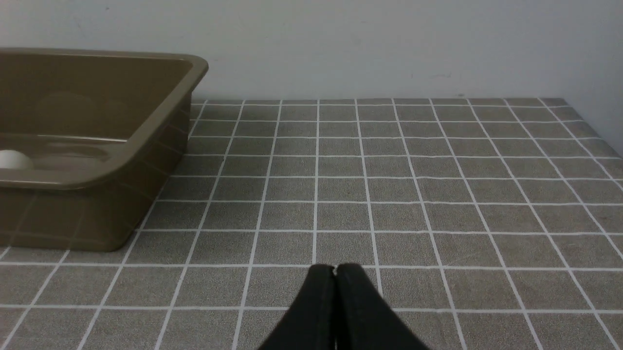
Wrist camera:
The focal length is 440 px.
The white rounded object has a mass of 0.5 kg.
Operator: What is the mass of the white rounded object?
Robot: 0.5 kg
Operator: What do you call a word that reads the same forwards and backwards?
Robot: A palindrome
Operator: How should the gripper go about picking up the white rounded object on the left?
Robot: Come down from above and grip it gently, keeping clear of the brown sides around it.
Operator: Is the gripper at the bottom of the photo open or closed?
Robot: The gripper looks closed, with its two black fingers together.
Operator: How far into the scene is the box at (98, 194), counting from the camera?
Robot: 30.3 cm
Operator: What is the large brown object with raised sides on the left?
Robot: It is an open-topped bin or tub.
